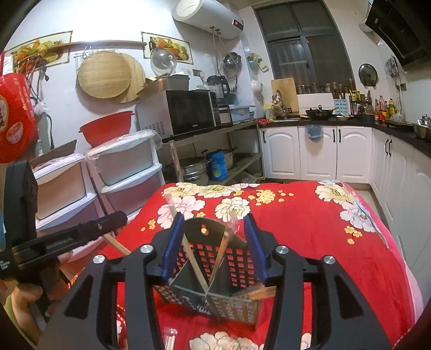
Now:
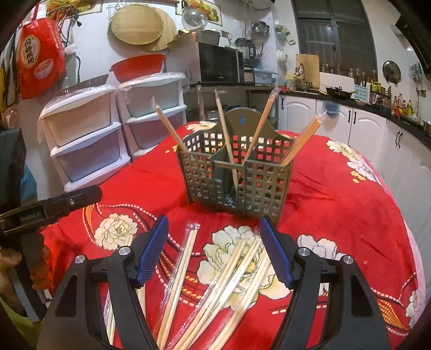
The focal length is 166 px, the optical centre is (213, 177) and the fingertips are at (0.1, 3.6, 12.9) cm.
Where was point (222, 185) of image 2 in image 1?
[192, 300]
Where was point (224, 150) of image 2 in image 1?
[188, 266]
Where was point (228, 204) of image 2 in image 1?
[202, 311]
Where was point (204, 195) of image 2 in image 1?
[178, 301]
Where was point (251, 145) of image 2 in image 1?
[217, 261]
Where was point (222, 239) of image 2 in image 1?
[199, 346]
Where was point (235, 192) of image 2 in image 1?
[205, 303]
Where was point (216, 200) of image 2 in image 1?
[190, 306]
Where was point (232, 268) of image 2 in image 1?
out of view
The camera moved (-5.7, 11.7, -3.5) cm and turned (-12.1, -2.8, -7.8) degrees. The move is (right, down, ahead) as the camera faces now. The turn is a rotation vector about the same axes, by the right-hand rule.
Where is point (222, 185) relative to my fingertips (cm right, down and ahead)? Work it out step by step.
Same point in image 1: (192, 300)
Lens distortion: too large to triangulate
Depth by eye ≈ 26.0 cm
Right of the camera ≈ 1.3 cm
Down from the camera ≈ 1.4 cm
From the fingertips = (right, down, depth) - fingertips = (1.3, 1.4, 26.0) - (0.1, 3.6, 12.9) = (1.2, -2.2, 13.1) cm
Would the fingertips close on that exact spot? no
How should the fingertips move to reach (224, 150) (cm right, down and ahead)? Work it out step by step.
Same point in image 1: (188, 266)
Lens distortion: too large to triangulate
Depth by eye ≈ 26.8 cm
Right of the camera = (x - centre x) · depth / focal length = (224 - 213) · 26.8 / 166 = 1.8 cm
Down from the camera = (y - centre y) · depth / focal length = (150 - 177) · 26.8 / 166 = -4.4 cm
From the fingertips = (right, down, depth) - fingertips = (1.8, -4.4, 26.8) - (0.1, 3.6, 12.9) = (1.7, -8.0, 13.9) cm
Would the fingertips close on that exact spot? no
